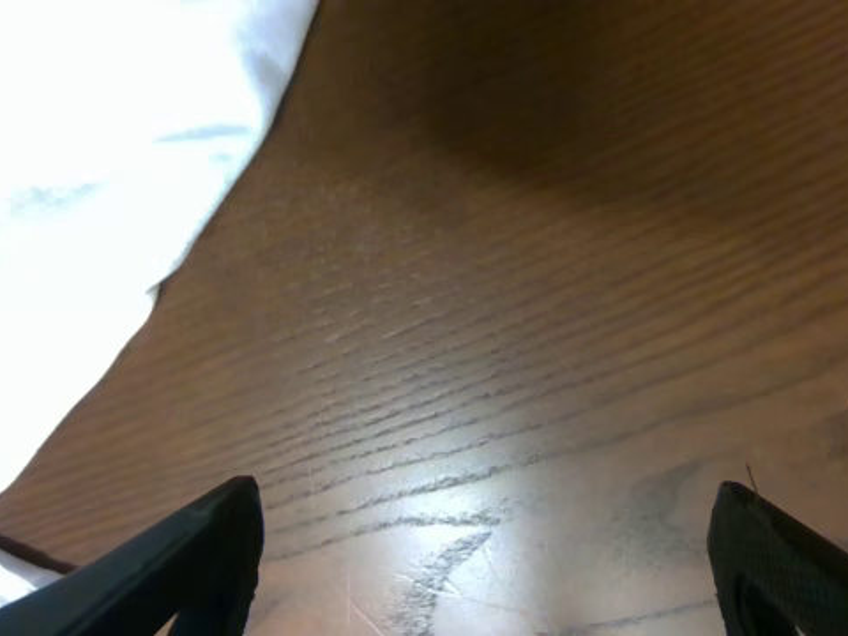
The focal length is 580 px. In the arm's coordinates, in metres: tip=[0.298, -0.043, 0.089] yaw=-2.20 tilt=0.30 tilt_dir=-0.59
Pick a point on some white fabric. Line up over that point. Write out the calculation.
White fabric: at (99, 105)
Where the gripper would land: (490, 380)
Offset right in the picture: about -0.128 m
Offset up in the picture: about 0.090 m
Picture right, in the arm's axes = (cos(yaw), sin(yaw)) = (cos(-2.20), sin(-2.20)) = (-0.589, -0.808)
Picture up, in the arm's axes = (-sin(yaw), cos(yaw)) = (0.808, -0.589)
Move = offset right * picture right + offset up * picture up = -0.128 * (-0.589, -0.808) + 0.090 * (0.808, -0.589) = (0.148, 0.050) m
Goal = tip + move = (0.298, -0.043) + (0.148, 0.050) = (0.446, 0.007) m
Distance to move = sqrt(0.148^2 + 0.050^2) = 0.156 m
Lined up to begin with (within 0.02 m)? 0.156 >= 0.02, so no
